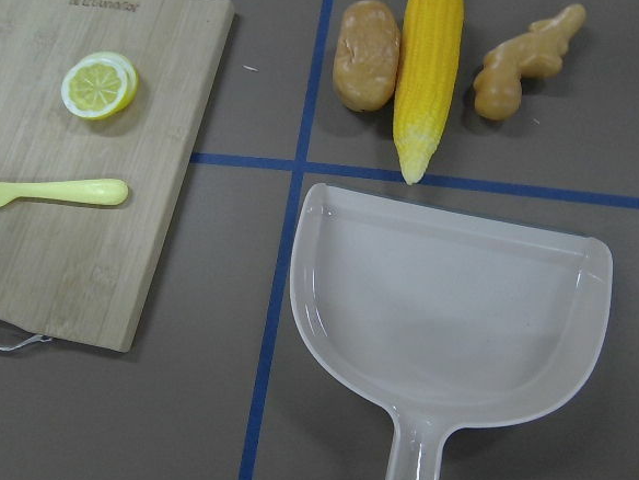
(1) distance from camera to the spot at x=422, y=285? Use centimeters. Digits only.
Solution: 39.7
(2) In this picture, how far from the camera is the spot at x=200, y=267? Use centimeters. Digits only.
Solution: 41.8
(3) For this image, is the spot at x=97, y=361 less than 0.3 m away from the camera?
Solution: No.
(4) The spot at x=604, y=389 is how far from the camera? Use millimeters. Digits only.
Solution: 364
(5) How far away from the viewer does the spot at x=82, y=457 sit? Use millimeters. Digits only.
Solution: 381
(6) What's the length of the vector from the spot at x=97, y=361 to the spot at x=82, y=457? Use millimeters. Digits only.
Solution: 71
